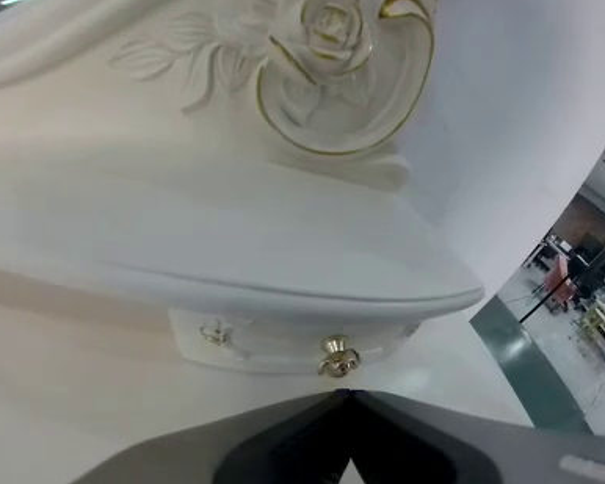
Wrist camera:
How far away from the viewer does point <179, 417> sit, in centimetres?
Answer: 10.5 centimetres
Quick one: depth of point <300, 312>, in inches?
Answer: 3.2 inches
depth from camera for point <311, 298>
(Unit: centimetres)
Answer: 8.2 centimetres
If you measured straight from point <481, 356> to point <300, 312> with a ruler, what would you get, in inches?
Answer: 9.4 inches
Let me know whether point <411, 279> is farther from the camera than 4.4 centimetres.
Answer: yes
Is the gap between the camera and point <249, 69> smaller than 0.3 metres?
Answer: yes
